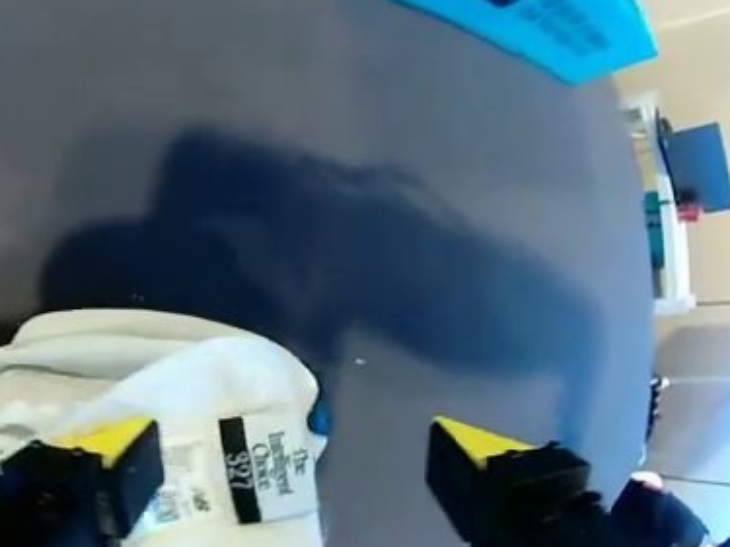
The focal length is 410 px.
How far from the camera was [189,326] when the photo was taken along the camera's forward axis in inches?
5.82

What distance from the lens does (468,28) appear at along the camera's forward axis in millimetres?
307

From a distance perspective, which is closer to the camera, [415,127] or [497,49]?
[415,127]

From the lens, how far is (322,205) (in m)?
0.210

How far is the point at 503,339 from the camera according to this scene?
0.993 feet

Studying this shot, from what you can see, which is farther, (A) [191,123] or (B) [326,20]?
(B) [326,20]

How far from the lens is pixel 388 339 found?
0.762 ft

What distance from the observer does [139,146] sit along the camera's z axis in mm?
154

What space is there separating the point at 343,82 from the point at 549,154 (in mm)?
252

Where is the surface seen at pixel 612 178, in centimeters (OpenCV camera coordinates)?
(36.5, -13.5, 50.9)

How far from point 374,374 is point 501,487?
15.2cm

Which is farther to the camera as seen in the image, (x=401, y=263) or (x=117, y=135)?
(x=401, y=263)

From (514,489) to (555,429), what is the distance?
1.155 ft

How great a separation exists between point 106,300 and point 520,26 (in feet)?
1.244

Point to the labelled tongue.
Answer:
(267, 474)

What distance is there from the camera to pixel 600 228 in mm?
454

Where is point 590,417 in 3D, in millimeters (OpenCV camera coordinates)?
(283, 171, 426)

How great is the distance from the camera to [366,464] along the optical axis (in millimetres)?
220
